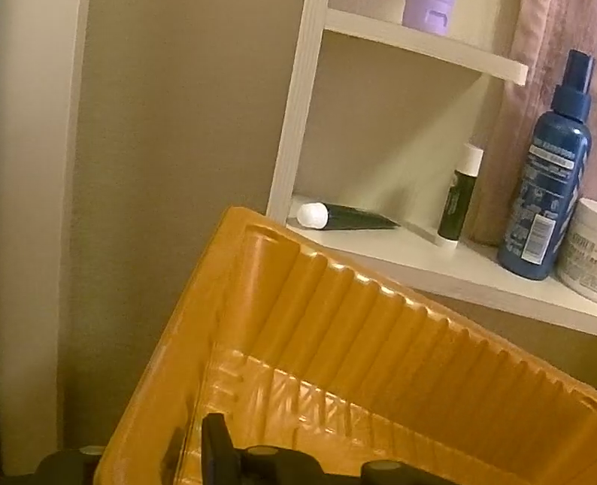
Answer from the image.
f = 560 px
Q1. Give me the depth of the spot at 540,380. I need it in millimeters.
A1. 287

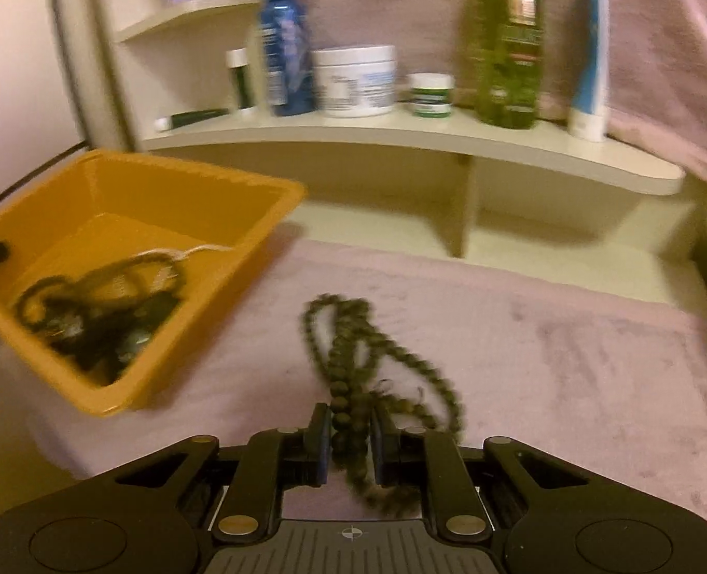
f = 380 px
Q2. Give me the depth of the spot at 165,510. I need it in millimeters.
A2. 54

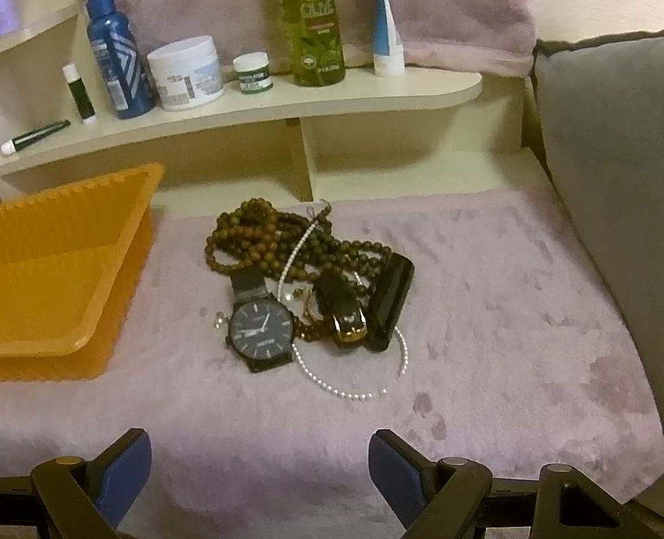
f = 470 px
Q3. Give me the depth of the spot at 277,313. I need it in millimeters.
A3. 309

